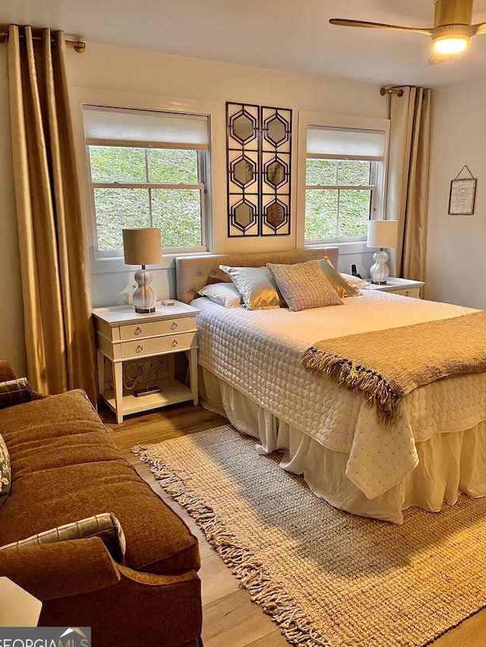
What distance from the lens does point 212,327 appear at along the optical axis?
3.42 metres

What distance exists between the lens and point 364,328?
9.41 ft

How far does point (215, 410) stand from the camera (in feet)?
11.6

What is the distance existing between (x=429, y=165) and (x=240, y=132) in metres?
2.02

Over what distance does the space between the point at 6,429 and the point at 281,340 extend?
1410mm

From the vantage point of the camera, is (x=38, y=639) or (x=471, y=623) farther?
(x=471, y=623)

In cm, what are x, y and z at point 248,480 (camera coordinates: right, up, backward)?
(3, -82, -263)

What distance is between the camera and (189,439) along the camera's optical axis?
3106mm

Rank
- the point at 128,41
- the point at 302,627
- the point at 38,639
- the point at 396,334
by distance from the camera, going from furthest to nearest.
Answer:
the point at 128,41 > the point at 396,334 > the point at 302,627 > the point at 38,639

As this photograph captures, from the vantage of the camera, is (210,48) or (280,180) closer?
(210,48)

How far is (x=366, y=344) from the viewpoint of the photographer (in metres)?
2.50

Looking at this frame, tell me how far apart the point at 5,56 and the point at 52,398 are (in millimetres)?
2059

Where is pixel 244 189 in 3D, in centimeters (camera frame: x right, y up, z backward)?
(2, 107, -402)

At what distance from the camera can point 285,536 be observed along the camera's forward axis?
2183mm

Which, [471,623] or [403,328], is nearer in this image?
[471,623]

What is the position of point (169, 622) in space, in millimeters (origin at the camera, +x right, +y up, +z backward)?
(-202, -824, -1385)

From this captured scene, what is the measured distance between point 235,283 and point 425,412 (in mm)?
1811

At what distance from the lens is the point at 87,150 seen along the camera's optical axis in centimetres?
338

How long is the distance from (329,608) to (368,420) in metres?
0.72

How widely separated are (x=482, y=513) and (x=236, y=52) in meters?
3.13

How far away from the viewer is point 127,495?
1.61 m

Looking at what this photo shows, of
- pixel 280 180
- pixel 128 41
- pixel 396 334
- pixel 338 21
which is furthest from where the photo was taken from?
pixel 280 180

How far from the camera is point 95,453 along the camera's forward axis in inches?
74.8
